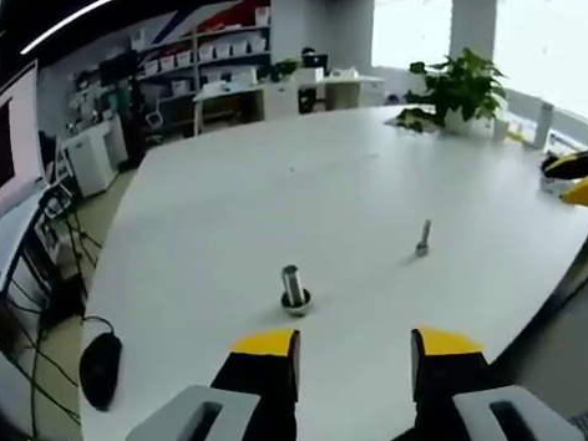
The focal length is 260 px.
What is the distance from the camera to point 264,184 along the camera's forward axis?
607mm

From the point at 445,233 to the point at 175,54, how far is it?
5.604 m

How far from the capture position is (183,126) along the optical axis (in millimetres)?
4413

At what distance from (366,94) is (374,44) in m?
1.268

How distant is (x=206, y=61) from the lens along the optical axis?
4.231 meters

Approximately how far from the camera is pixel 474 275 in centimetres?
31.0

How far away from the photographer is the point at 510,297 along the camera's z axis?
262mm

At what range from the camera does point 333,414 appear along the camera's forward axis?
0.669ft

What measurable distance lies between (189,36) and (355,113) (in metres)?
4.831

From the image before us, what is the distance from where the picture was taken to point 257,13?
3947 mm

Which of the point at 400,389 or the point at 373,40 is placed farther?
the point at 373,40

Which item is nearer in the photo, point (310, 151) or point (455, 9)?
point (310, 151)

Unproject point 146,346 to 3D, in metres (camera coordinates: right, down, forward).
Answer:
(-0.205, 0.163, 0.282)

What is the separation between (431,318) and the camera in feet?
0.894

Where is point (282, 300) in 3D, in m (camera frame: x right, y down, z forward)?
(-0.017, 0.097, 0.312)

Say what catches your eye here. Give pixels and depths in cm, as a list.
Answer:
- short grey metal threaded stud [295,288]: 28.9 cm
- large white oval table [310,197]: 53.9 cm

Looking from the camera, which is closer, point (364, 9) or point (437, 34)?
point (437, 34)

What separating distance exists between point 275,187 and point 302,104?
3536 millimetres
